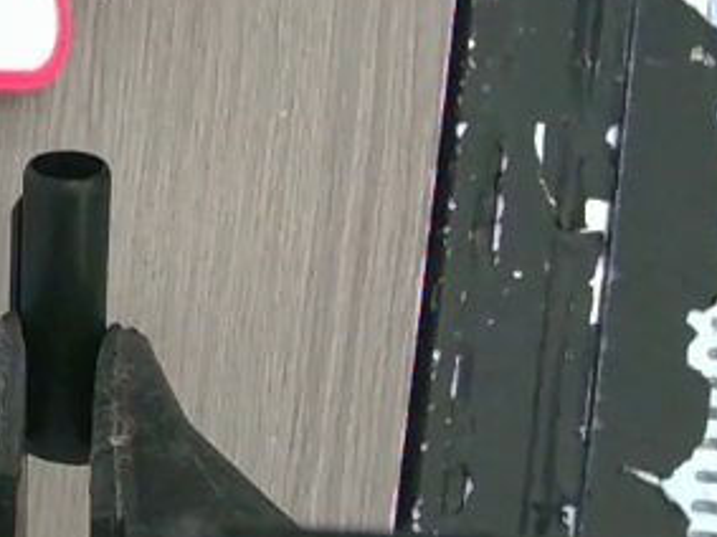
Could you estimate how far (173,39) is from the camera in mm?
382

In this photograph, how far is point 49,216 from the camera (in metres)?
0.12

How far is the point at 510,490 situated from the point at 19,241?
0.32 metres

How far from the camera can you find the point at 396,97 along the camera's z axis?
0.41 meters

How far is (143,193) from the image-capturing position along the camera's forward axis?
38.0cm

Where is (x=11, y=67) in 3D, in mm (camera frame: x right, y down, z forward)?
(-103, -61, 316)

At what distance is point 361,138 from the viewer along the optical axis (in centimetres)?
40.4

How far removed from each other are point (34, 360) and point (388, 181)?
0.955 ft

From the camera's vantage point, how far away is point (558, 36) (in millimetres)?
425

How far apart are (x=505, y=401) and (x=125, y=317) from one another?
140 millimetres

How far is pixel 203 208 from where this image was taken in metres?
0.39

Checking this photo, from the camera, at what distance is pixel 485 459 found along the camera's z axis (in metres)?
0.42

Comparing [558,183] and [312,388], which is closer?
[312,388]

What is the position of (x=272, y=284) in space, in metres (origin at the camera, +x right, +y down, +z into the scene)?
(-0.031, 0.006, 0.395)

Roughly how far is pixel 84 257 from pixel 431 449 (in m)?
0.30

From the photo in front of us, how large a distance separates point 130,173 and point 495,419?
15.8 cm

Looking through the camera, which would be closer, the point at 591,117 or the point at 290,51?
the point at 290,51

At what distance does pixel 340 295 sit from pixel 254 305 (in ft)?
0.10

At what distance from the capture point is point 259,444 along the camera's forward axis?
39.5 centimetres

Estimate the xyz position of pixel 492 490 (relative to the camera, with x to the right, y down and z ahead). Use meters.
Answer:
(0.045, 0.079, 0.420)

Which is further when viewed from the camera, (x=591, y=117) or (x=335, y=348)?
(x=591, y=117)
